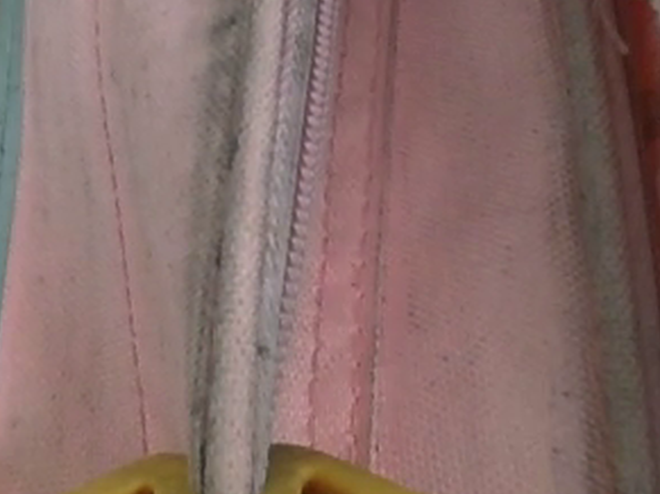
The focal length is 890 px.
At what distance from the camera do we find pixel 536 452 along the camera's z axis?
11.4 centimetres

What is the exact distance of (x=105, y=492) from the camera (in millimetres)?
81

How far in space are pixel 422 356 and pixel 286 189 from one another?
3.9 cm

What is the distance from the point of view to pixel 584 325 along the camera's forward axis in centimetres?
11.8

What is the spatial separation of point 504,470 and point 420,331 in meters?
0.021

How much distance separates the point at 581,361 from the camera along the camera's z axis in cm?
11.6

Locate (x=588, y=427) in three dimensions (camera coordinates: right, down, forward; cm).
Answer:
(3.1, 2.1, 11.3)

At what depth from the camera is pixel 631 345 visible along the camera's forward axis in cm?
11.5

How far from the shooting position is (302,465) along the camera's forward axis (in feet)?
0.288

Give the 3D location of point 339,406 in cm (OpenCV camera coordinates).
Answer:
(0.1, 2.1, 11.9)

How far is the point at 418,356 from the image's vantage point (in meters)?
0.122

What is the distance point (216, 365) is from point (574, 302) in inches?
2.16

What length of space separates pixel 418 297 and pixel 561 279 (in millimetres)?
19

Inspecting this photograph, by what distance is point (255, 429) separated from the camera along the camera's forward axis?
83mm
